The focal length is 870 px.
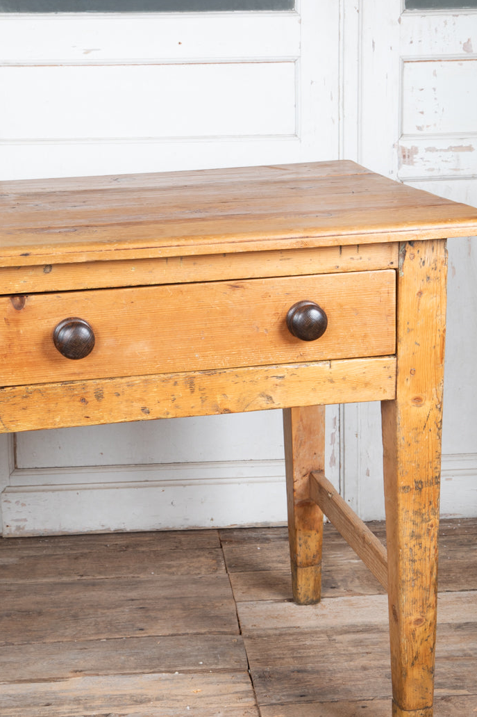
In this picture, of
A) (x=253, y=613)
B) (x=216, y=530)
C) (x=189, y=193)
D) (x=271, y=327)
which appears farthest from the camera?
(x=216, y=530)

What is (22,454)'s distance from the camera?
234 centimetres

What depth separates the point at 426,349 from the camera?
4.36ft

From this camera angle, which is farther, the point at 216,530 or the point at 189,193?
the point at 216,530

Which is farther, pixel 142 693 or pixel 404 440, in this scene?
pixel 142 693

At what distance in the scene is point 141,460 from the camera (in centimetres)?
237

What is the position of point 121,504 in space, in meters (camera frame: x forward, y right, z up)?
(2.38, -0.32, -0.40)

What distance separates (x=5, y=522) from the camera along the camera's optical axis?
2356 mm

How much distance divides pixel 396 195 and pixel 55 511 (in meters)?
1.36

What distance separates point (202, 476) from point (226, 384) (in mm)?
1143

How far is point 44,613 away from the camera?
195 cm

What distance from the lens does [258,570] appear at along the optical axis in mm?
2142

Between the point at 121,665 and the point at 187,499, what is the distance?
70 centimetres

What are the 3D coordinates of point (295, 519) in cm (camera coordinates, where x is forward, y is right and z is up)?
(195, 13, -36)

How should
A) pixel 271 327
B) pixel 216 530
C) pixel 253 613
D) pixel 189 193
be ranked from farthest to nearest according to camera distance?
1. pixel 216 530
2. pixel 253 613
3. pixel 189 193
4. pixel 271 327

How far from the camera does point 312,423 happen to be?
1905 millimetres

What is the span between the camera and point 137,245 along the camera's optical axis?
1185mm

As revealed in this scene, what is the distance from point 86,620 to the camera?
6.30 feet

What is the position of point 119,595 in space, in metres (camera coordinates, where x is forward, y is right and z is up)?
(2.03, -0.28, -0.55)

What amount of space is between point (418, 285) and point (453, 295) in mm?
1081

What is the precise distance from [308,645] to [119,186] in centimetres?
100

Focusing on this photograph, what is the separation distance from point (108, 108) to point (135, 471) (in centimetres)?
95

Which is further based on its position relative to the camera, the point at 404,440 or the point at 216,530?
the point at 216,530
